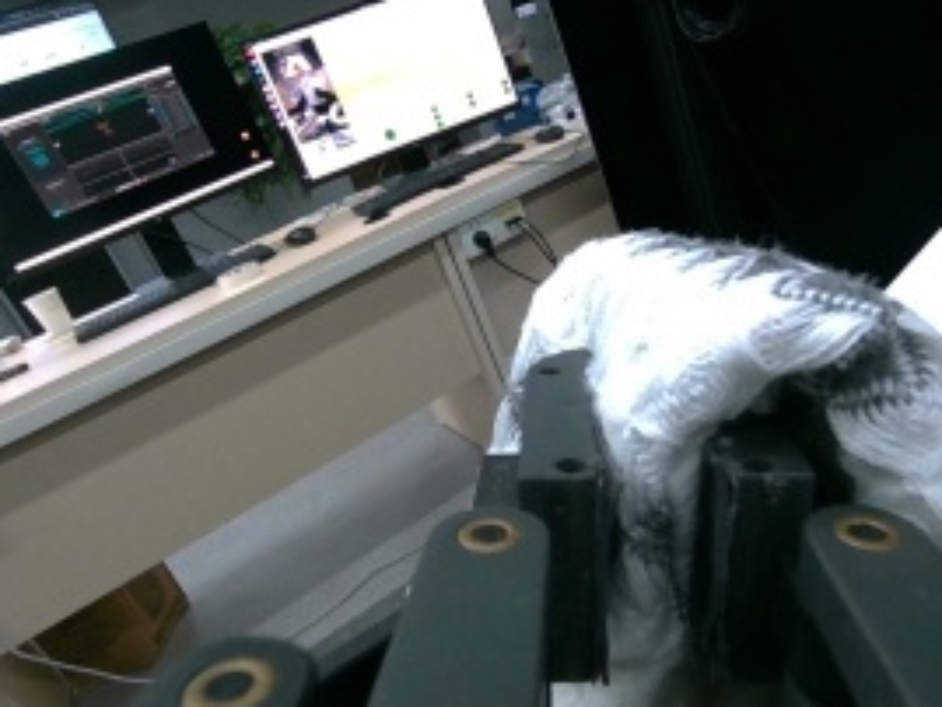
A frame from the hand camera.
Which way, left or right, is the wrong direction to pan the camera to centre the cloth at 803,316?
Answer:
Left.
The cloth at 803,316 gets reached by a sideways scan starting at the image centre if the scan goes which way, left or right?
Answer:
Right.
